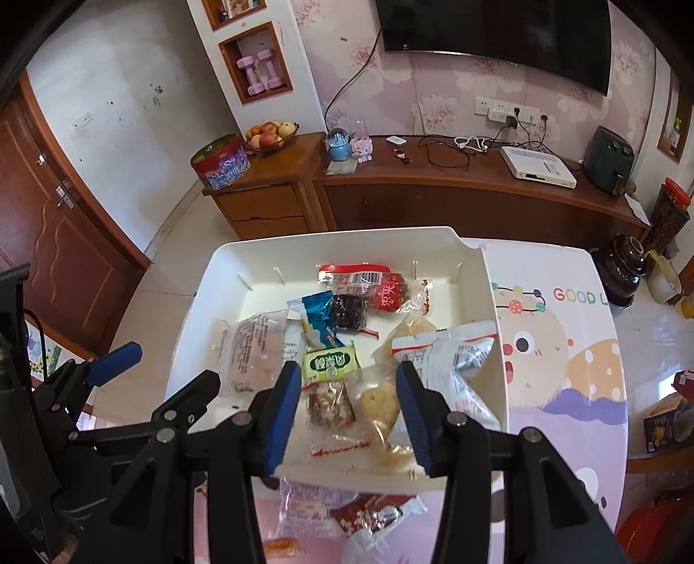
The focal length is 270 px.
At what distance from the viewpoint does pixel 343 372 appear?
266 mm

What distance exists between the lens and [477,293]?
0.240m

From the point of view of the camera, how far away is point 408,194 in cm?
100.6

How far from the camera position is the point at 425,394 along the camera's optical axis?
0.301ft

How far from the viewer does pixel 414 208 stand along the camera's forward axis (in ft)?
3.509

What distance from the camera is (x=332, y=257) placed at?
0.309 m

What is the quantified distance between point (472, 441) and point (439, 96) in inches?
52.01

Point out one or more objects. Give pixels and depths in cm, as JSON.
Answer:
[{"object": "bin", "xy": [207, 279], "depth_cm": 28.8}, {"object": "table", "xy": [564, 391], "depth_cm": 21.5}]

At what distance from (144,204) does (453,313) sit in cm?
221.2

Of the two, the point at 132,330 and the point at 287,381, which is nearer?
the point at 287,381

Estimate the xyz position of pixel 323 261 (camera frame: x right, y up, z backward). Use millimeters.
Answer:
(-29, 45, -320)

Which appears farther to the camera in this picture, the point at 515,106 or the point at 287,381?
the point at 515,106

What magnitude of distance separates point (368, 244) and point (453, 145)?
1.080 m

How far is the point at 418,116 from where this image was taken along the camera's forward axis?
1.011 meters

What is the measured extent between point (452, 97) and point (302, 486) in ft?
4.527

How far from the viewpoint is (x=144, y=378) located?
1102mm

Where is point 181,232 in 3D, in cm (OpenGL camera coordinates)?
(-128.7, 51.6, -172.8)

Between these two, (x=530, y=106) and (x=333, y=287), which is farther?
(x=530, y=106)
